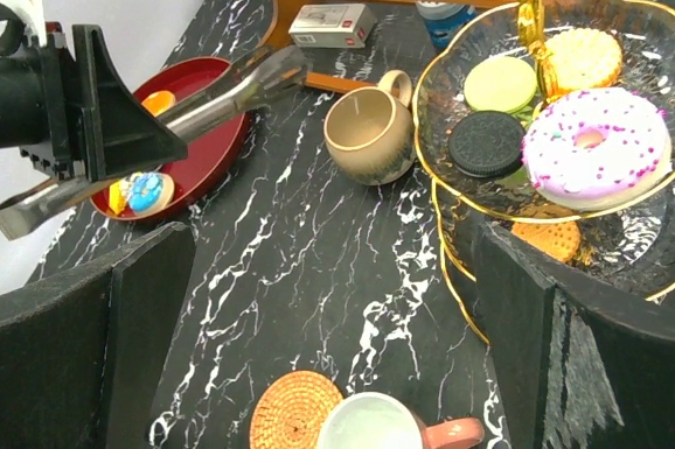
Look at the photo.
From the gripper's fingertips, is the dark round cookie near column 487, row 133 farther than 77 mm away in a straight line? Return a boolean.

true

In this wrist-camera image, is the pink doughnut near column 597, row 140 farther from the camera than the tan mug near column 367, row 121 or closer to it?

closer

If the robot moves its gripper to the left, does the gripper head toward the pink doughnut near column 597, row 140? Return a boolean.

false

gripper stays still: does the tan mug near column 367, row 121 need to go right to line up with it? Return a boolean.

false

